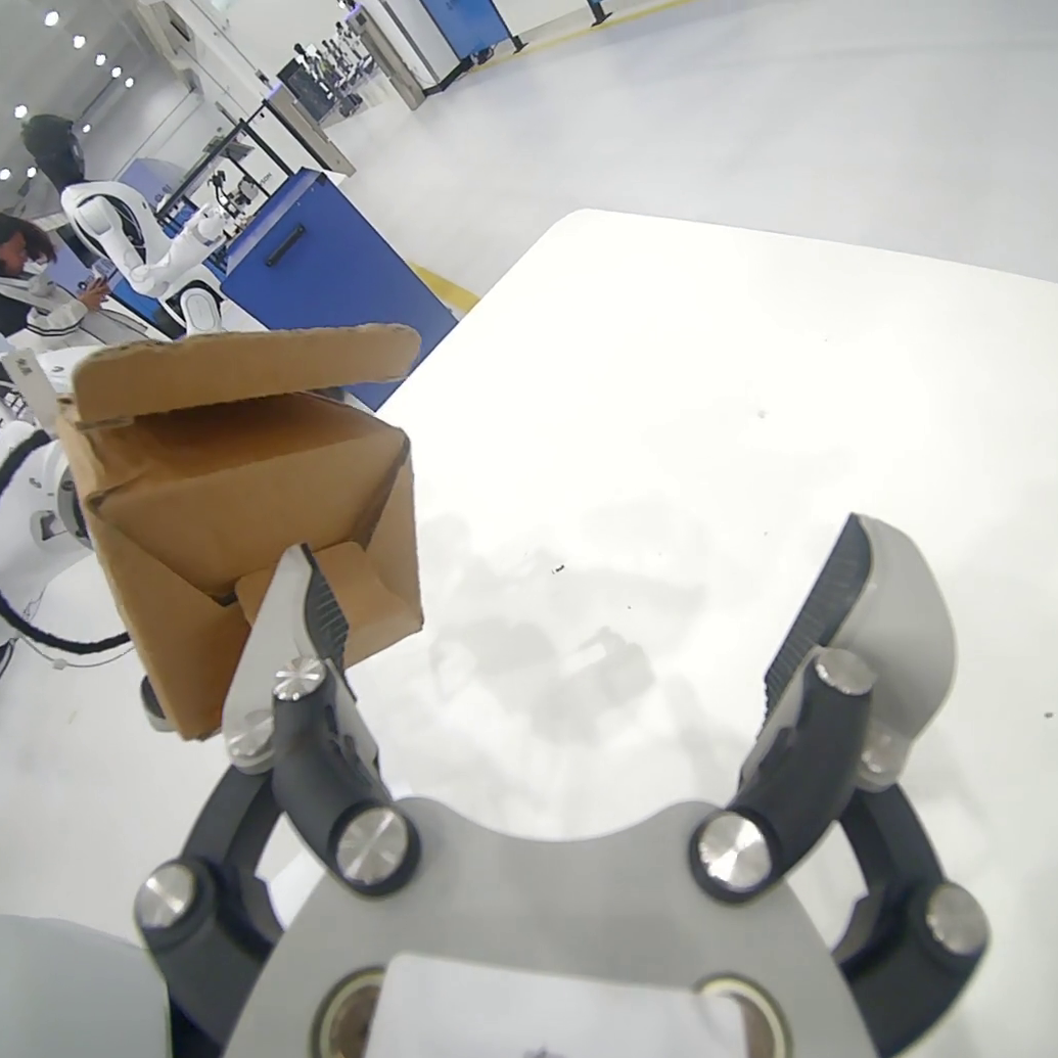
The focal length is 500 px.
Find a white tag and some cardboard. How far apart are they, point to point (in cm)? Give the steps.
White tag: at (457, 1021), depth ≈ 4.3 cm
Cardboard: at (208, 459), depth ≈ 12.7 cm
Gap in the image plane ≈ 10.3 cm
Depth gap = 12.7 - 4.3 = 8.4 cm
Straight-line distance = √(gap in the image plane² + depth gap²) = √(10.3² + 8.4²) = 13.3 cm
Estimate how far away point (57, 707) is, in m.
2.831
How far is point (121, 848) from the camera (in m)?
1.837
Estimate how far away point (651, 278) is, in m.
0.547
